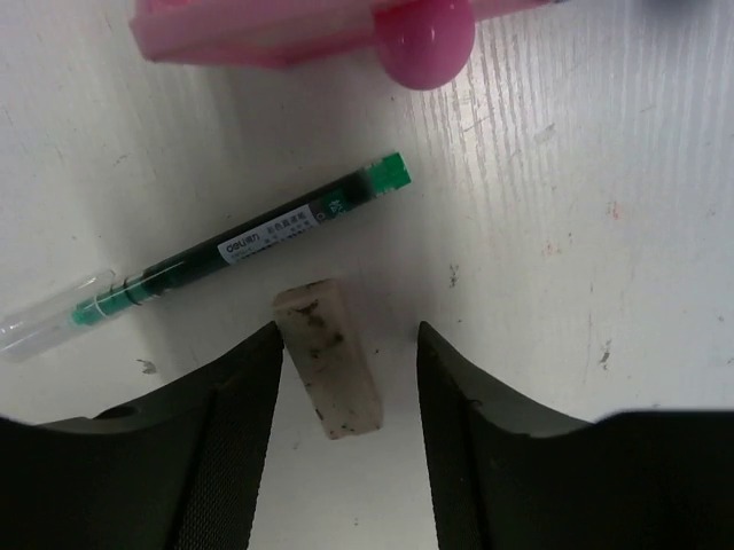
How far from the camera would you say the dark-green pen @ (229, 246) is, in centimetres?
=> roughly 13.0 centimetres
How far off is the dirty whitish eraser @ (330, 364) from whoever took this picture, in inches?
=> roughly 5.6 inches
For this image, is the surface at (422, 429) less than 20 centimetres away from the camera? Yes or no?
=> yes
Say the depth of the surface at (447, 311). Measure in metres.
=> roughly 0.146 metres
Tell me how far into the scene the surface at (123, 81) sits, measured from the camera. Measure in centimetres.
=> roughly 12.0 centimetres
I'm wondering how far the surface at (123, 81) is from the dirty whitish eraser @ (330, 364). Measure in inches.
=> roughly 3.9 inches
